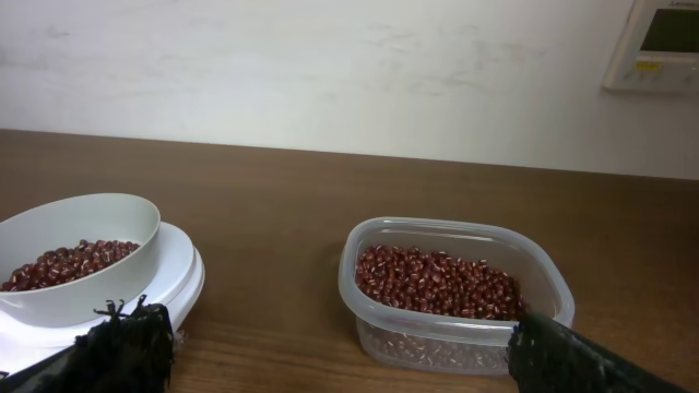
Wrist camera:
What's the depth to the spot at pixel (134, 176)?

20.6 inches

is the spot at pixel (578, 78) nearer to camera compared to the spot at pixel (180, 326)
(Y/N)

N

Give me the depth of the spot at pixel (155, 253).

11.1 inches

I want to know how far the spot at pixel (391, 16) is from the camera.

20.4 inches

